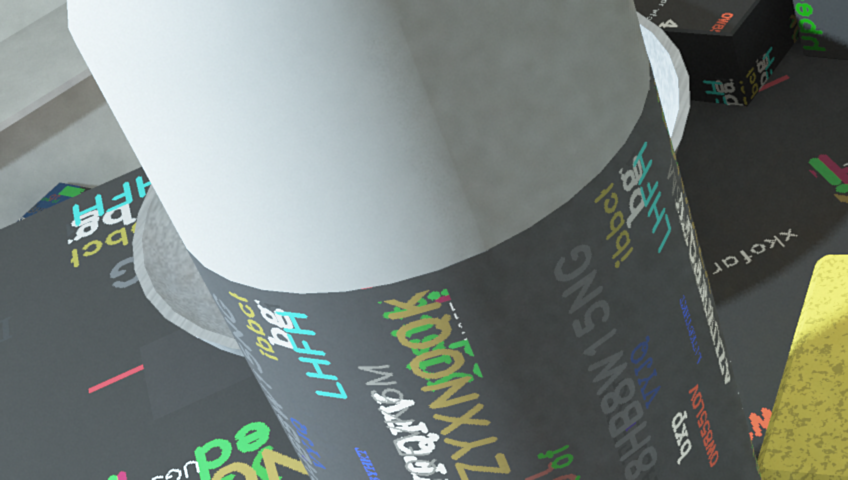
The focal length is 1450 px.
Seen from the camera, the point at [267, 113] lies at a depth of 17.6 cm.
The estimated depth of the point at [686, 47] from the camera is 45.3 cm.
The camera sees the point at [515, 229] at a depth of 19.0 cm.
